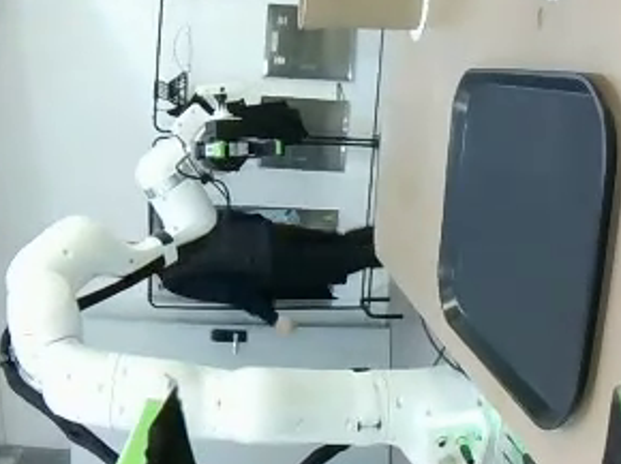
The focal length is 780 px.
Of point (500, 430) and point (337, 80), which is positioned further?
point (337, 80)

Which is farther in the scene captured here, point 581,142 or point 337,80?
point 337,80

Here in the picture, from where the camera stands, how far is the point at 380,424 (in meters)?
1.059

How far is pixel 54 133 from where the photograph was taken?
4.249 meters

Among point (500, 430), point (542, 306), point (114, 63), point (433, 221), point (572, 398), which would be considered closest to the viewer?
point (572, 398)

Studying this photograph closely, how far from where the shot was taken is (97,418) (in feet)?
3.345

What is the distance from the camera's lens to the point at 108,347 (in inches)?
175.76

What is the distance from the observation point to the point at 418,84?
38.88 inches

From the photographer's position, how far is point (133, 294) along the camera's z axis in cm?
443.1

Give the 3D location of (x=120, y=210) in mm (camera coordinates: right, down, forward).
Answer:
(-1083, -115, 4351)

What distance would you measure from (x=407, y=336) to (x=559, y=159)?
3.751 meters

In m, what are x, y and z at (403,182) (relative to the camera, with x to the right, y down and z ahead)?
(0.125, -0.066, 1.044)

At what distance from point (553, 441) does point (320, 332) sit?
13.195 ft

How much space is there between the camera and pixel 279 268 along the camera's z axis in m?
4.401

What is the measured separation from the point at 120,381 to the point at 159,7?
3511mm

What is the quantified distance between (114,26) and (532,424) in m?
4.002

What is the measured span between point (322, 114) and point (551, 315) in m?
3.876

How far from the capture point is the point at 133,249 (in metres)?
1.280

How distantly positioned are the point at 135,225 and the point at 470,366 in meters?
3.805

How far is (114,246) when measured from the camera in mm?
1238

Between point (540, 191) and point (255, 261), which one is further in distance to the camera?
point (255, 261)

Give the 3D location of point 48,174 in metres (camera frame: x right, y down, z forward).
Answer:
(-1.510, -0.318, 4.289)

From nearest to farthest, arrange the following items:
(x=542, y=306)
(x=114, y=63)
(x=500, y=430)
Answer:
(x=542, y=306)
(x=500, y=430)
(x=114, y=63)
